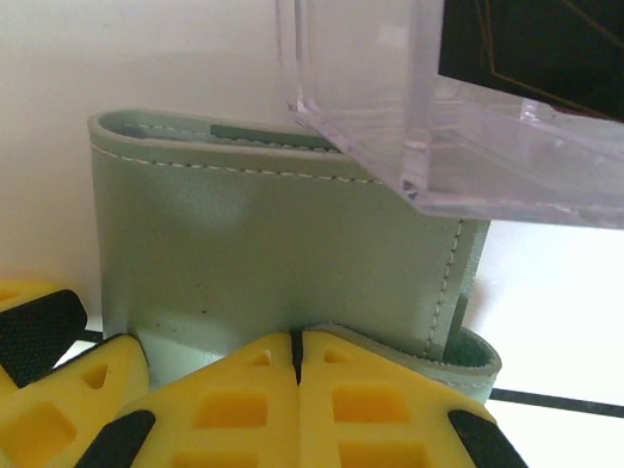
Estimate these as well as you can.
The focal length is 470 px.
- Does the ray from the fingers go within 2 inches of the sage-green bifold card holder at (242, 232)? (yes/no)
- Yes
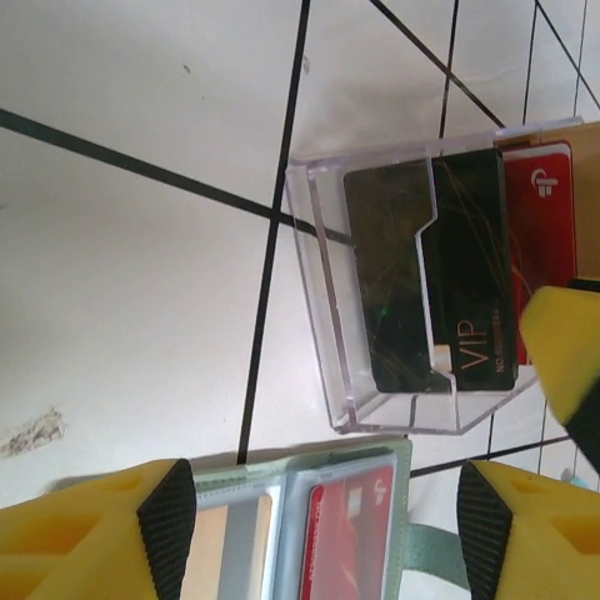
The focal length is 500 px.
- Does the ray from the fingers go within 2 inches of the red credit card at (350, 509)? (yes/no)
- No
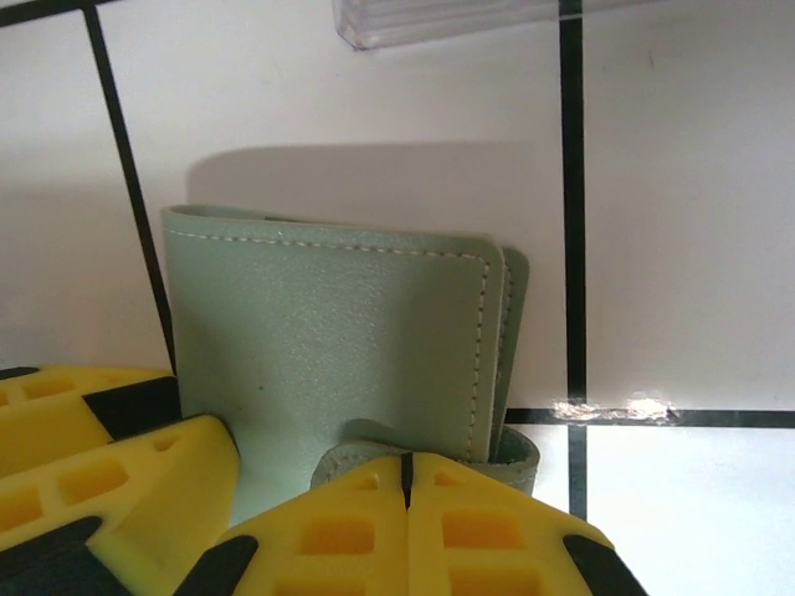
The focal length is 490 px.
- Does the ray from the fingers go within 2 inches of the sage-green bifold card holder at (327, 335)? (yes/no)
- Yes
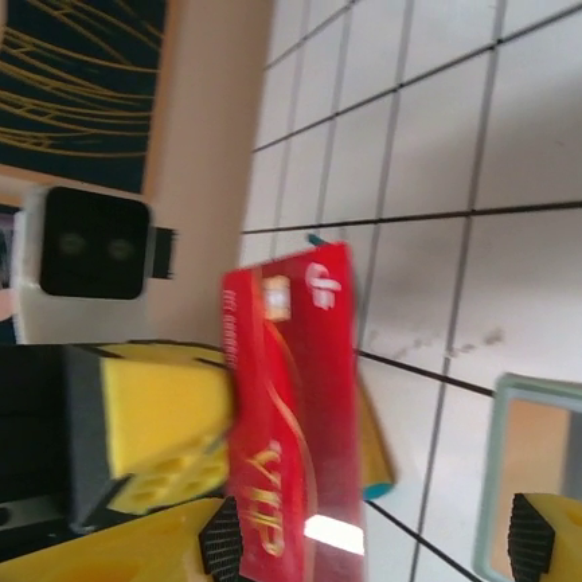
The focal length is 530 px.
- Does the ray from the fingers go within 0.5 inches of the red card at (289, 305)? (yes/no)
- No
